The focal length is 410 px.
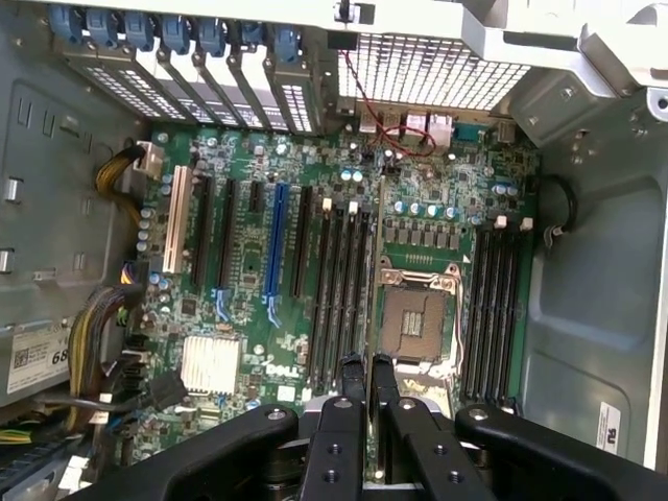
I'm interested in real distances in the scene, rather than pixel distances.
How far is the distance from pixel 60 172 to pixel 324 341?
21.6 cm

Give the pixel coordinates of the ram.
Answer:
(373,262)

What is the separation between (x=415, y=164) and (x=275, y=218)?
12.3 cm

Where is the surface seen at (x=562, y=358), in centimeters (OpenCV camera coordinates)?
(15.5, 7.0, 27.7)

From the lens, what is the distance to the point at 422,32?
18.8 centimetres

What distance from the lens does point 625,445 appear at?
0.683 ft

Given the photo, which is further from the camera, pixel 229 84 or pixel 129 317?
pixel 129 317

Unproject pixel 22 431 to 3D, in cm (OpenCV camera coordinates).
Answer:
(-20.6, 11.7, 26.9)

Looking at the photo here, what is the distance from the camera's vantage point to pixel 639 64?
0.188 metres

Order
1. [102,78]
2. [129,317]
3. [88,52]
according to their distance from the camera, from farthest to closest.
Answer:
[129,317], [102,78], [88,52]

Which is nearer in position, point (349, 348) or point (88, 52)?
point (88, 52)

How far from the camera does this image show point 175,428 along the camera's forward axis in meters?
0.333

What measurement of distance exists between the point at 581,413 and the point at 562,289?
86mm

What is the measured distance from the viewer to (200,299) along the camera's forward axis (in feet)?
1.105

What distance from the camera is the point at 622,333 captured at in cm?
21.8

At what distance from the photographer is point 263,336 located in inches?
13.18

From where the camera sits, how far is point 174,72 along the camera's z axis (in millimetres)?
245

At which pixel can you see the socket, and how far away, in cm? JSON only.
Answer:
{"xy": [412, 318], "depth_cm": 33.0}

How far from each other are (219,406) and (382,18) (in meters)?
0.297
